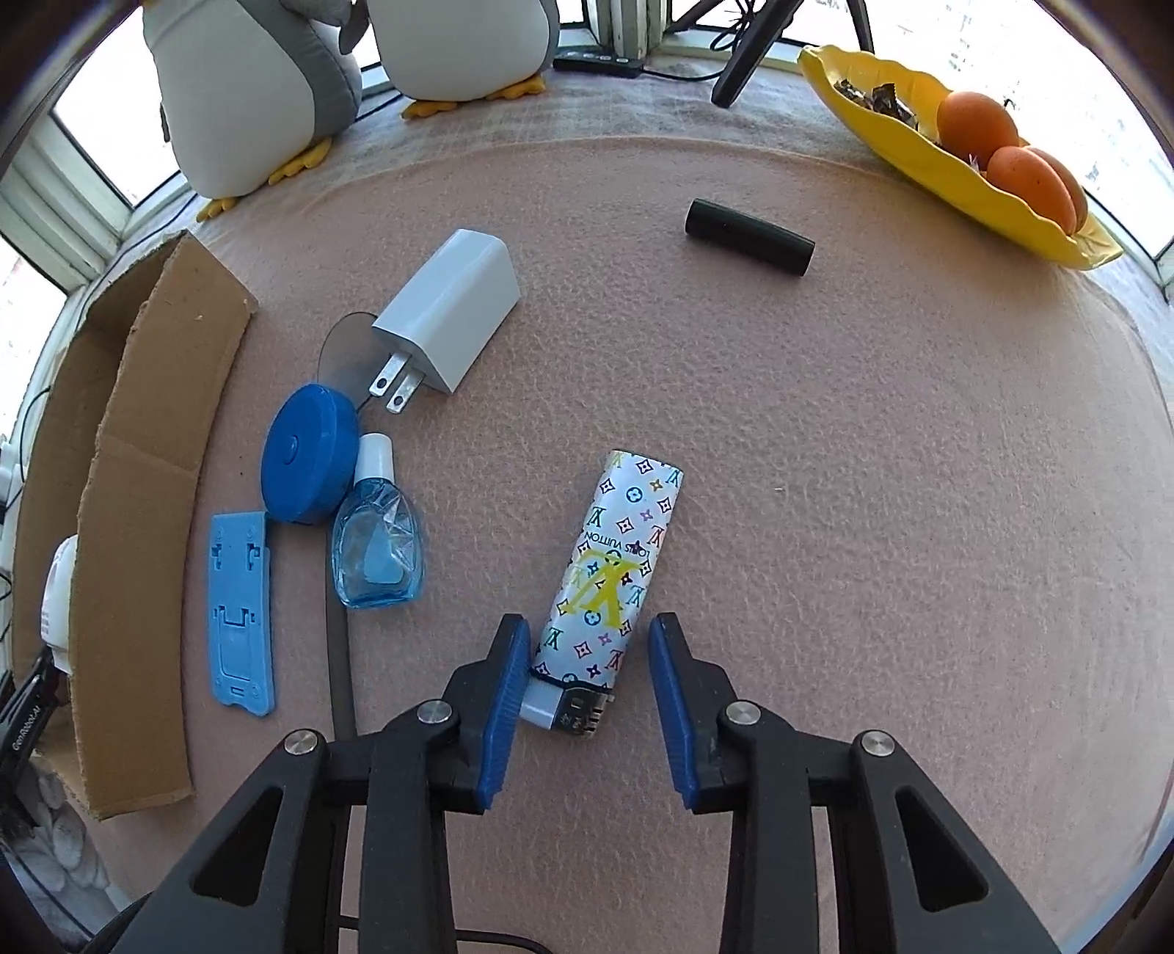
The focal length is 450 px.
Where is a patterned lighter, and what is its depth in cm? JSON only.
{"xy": [585, 637], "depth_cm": 10.8}
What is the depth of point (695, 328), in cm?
14.8
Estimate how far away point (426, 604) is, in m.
0.131
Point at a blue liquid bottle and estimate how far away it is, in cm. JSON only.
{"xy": [376, 544], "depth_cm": 12.4}
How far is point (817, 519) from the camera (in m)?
0.128
